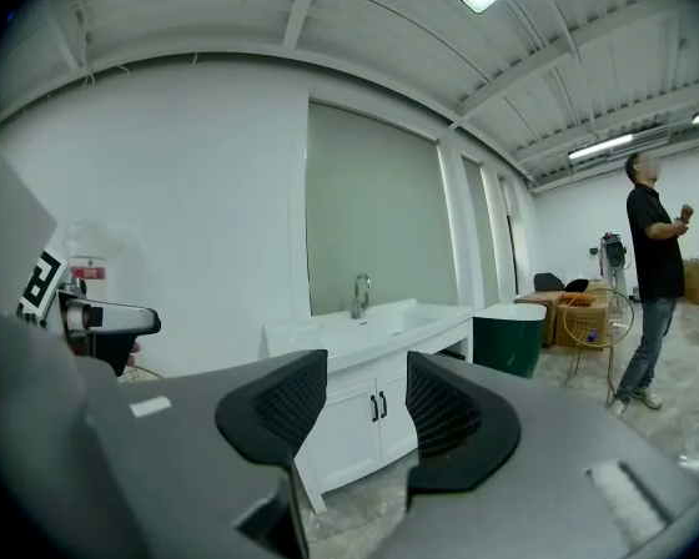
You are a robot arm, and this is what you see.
- What's the depth of the vanity at pixel <367, 330> in this frame (m)? Return JSON.
- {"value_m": 1.05}
- How far is pixel <377, 232> from where the picture was taken (m)? Return JSON.
- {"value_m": 1.41}
- Tell me how far it is between pixel <508, 213> and the vanity at pixel <367, 330>. Use m. Return JSON.
- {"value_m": 3.10}
- So how far away from us is pixel <338, 210> in this picture (m)? Return JSON.
- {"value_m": 1.28}
- What is the depth value of pixel <307, 169> (m)? Return JSON.
- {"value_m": 1.19}
- Q: distance between pixel <307, 169> and pixel <377, 232> (m)? Return JSON.
- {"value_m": 0.70}
